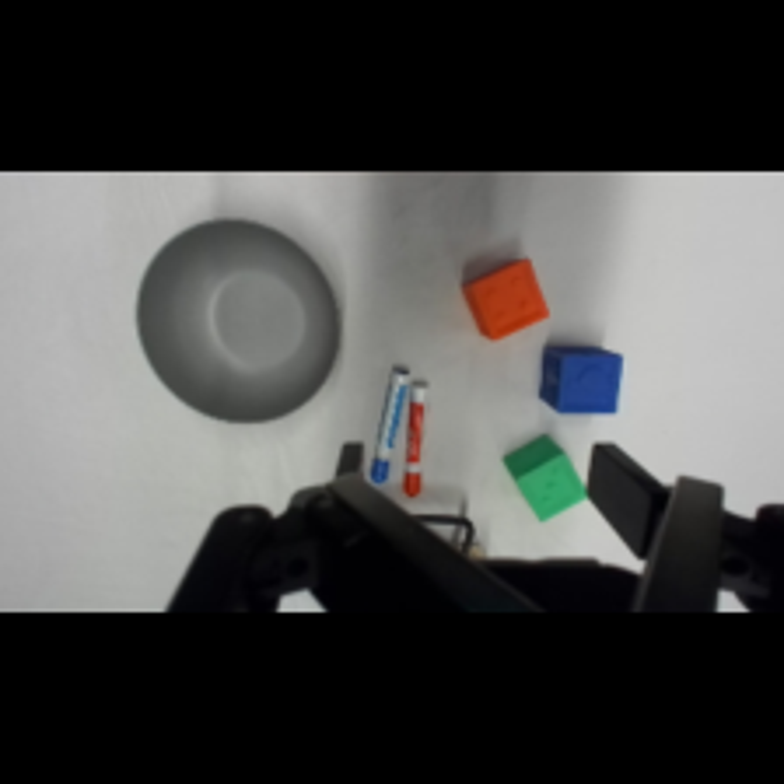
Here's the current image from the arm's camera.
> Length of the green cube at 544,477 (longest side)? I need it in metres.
approx. 0.074m
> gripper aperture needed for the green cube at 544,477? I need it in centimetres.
approx. 5.0cm
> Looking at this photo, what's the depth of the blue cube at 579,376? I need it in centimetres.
approx. 38.1cm
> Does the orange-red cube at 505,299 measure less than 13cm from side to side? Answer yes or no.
yes
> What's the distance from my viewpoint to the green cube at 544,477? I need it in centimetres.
approx. 40.7cm
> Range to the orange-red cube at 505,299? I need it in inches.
approx. 14.6in
